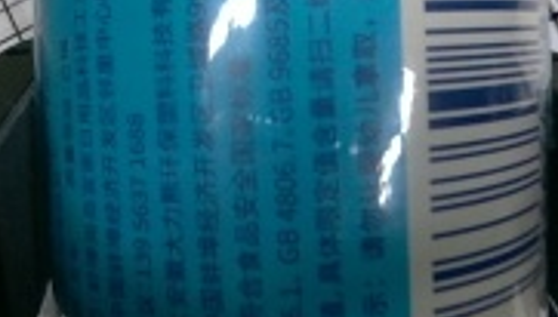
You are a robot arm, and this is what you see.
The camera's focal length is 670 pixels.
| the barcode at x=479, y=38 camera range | 70 mm. |
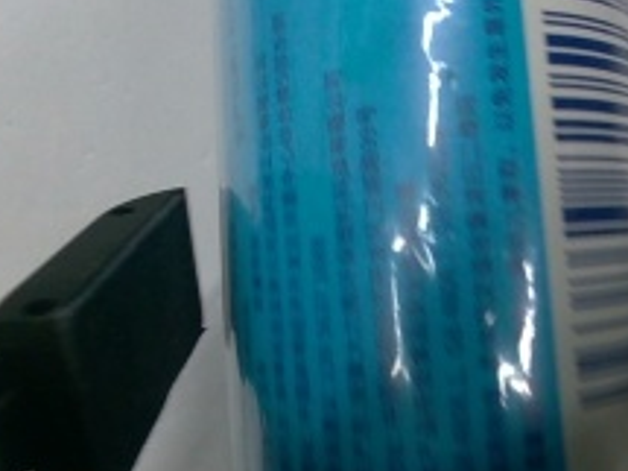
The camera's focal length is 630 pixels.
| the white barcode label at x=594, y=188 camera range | 82 mm. |
